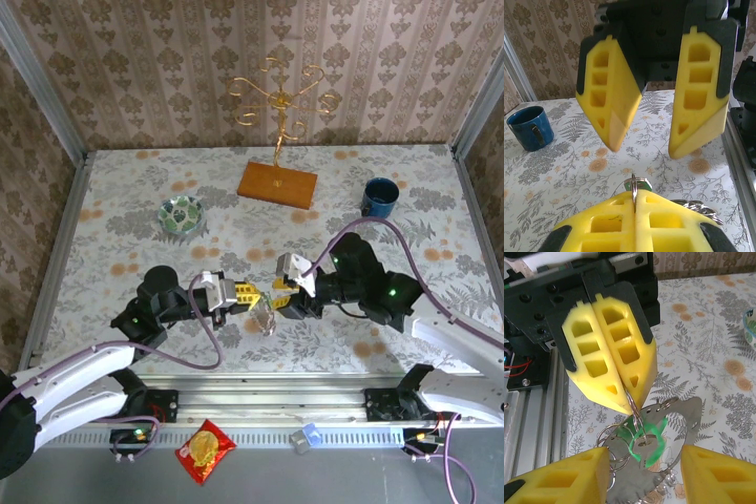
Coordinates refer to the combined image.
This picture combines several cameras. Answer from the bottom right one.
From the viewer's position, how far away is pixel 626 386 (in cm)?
10.9

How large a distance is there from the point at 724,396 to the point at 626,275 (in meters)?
0.292

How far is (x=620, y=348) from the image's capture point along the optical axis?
0.111 meters

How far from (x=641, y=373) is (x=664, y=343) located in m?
0.345

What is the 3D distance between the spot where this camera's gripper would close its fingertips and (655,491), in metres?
0.215

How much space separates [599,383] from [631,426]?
0.033 meters

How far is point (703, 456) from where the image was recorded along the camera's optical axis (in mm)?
76

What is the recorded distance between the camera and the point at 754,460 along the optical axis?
28.6 centimetres

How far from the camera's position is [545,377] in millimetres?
386

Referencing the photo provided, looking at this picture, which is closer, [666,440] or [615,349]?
[615,349]

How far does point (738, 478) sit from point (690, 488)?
0.019 m

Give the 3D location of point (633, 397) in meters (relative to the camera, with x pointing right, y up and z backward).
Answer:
(0.002, -0.010, -0.108)

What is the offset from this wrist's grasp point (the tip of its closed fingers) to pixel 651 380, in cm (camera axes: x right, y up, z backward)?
(0.6, 3.4, -2.6)

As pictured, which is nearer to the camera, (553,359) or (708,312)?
(553,359)

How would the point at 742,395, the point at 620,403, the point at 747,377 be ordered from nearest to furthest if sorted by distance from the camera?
1. the point at 620,403
2. the point at 742,395
3. the point at 747,377

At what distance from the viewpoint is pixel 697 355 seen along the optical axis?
1.363 feet

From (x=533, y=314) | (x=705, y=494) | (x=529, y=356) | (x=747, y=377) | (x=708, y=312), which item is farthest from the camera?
(x=708, y=312)

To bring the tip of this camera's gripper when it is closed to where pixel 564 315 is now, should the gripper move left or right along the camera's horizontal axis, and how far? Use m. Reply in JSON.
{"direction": "left", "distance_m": 0.043}

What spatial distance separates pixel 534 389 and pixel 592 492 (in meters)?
0.354

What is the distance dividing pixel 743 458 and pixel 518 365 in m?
0.418

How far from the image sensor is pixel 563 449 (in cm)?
31.6

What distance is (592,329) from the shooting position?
11.1cm

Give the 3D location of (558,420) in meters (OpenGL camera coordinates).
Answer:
(-0.118, -0.070, -0.346)

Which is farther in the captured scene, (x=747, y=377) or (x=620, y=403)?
(x=747, y=377)

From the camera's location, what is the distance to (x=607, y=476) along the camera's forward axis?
91 mm

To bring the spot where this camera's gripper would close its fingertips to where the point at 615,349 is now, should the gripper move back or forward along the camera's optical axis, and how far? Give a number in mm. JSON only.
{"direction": "forward", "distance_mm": 17}

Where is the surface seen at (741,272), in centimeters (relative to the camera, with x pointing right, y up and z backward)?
(39.9, 37.7, -69.9)
